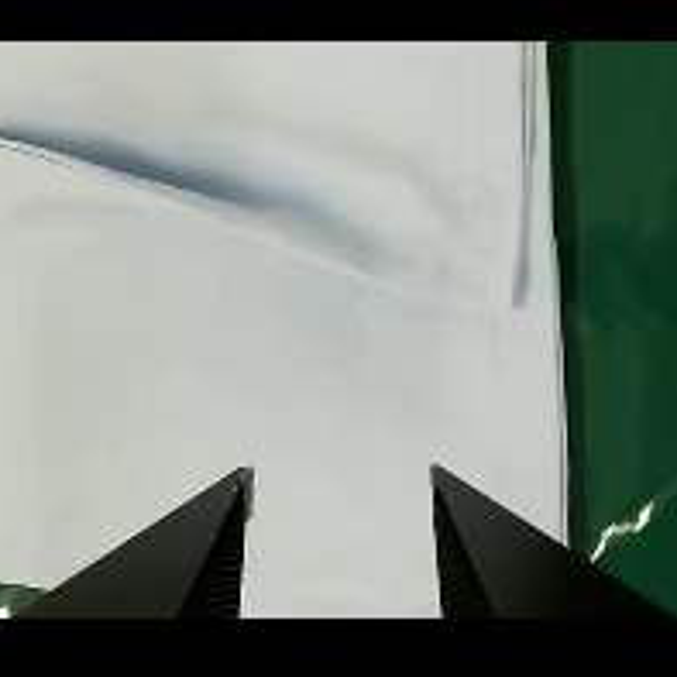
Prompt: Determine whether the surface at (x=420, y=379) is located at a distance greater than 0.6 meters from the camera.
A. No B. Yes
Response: A

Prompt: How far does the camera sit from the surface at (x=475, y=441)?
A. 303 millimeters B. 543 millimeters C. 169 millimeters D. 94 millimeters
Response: A

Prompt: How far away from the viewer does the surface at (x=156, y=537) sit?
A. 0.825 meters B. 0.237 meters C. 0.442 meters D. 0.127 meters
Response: D

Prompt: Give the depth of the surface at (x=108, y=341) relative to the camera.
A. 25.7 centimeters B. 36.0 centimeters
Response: B

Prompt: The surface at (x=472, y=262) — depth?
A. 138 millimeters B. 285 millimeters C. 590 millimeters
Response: B

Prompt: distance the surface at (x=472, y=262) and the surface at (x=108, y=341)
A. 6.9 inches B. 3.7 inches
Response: A

